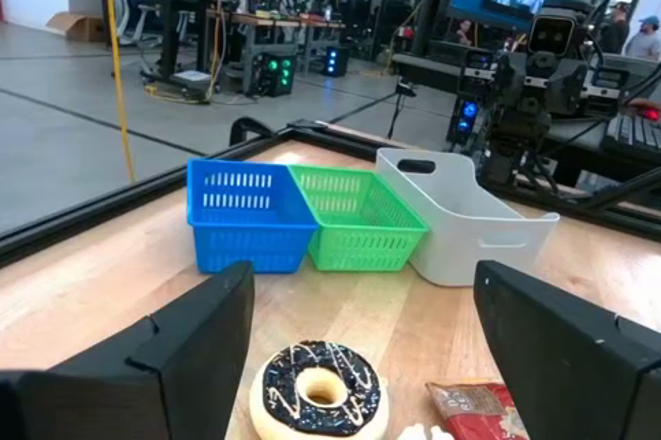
Specify the displacement of the fingertips to the chocolate-iced donut at x=316, y=396, resolved along the gripper's left-right, up-down and forward-back axes. (in metres) Number only. Use signs: + is right and down and forward.
(-0.014, 0.143, 0.108)
